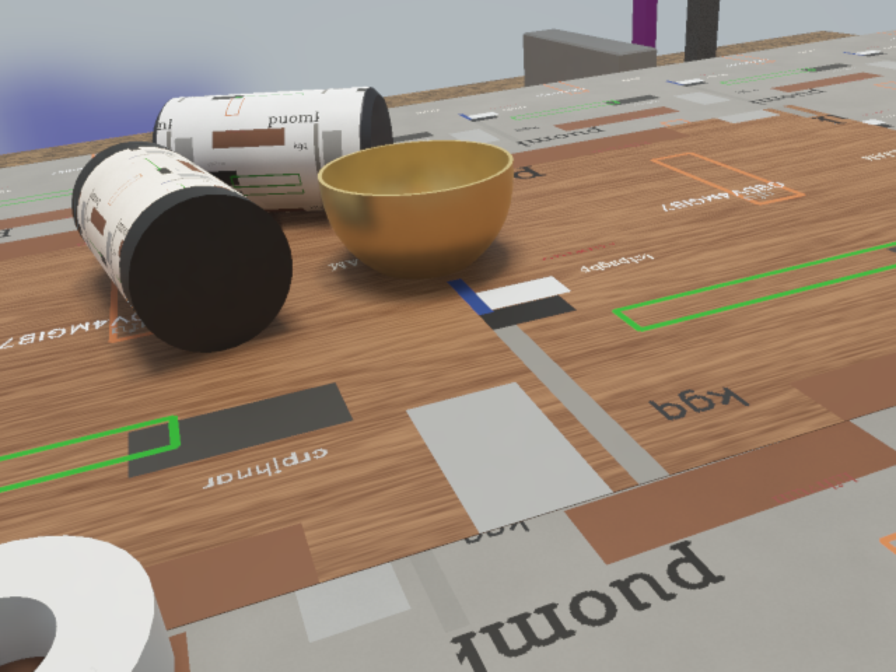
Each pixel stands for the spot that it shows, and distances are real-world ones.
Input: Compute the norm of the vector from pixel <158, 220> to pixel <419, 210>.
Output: 0.102 m
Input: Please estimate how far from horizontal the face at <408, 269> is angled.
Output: 49°
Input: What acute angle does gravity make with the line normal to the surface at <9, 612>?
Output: 90°
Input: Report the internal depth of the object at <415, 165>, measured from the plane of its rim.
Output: 0.044 m
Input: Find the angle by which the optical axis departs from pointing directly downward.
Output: 63°
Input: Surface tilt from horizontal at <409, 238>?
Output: 75°
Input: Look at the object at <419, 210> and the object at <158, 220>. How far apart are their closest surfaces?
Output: 0.031 m
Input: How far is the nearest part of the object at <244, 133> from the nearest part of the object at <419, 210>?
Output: 0.017 m
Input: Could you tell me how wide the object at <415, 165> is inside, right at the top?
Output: 0.085 m
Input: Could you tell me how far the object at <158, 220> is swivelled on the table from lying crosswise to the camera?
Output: 58°
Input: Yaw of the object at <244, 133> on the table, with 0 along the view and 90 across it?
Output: 80°
